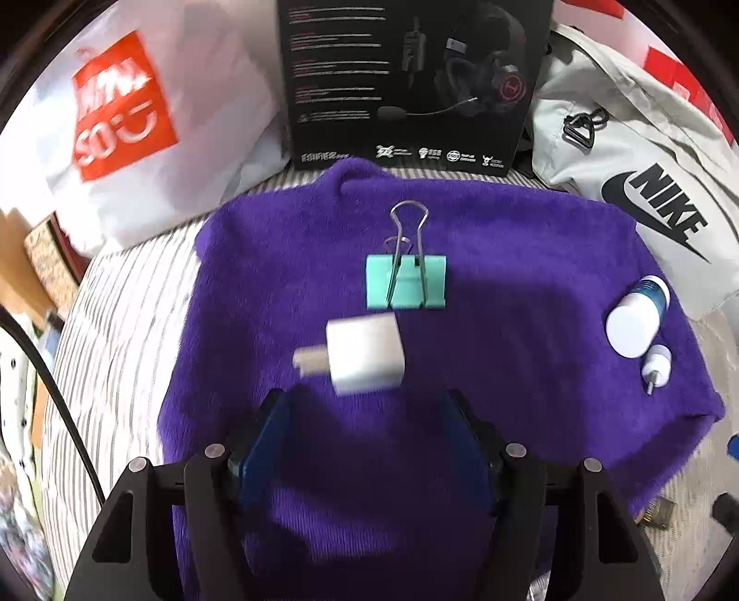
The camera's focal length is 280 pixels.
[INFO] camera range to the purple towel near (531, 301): 15 cm
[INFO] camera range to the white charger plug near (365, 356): 11 cm
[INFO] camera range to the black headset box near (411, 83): 16 cm
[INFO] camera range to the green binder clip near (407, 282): 14 cm
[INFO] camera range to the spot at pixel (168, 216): 17 cm
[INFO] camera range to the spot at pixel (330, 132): 19 cm
